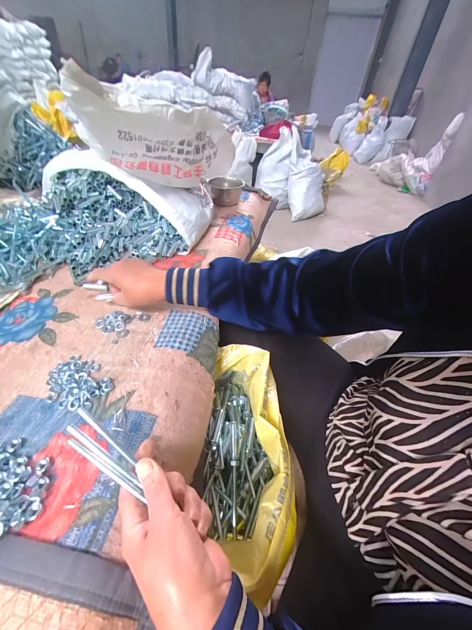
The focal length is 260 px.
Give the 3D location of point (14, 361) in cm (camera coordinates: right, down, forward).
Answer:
(-31.8, 6.7, 37.4)

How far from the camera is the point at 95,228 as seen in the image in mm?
612

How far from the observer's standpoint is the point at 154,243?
24.15 inches

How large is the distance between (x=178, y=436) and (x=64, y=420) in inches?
5.50

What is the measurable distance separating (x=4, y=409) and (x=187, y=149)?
0.57 meters

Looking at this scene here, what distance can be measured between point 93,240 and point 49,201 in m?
0.16

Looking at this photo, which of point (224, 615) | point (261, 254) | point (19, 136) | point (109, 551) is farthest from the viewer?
point (261, 254)

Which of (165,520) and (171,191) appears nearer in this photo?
(165,520)

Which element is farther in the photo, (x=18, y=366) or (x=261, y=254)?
(x=261, y=254)

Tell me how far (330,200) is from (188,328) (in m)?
2.67

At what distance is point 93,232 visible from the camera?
0.60m

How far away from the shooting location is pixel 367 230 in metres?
2.25

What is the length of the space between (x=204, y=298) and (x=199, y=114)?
1.361 feet

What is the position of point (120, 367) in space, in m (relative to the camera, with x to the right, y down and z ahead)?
(-0.167, 0.076, 0.375)

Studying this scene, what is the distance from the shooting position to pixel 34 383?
35.3 centimetres

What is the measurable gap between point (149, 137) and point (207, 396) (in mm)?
500

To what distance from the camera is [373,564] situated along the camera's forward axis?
0.25 m

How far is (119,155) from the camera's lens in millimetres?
521

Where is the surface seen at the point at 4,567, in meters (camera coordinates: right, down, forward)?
(-0.187, 0.205, 0.211)

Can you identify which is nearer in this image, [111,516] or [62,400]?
[111,516]

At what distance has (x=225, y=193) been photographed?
837mm

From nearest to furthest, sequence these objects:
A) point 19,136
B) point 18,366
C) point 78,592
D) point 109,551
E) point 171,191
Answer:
point 78,592
point 109,551
point 18,366
point 171,191
point 19,136

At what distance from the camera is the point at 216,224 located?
75.3 cm
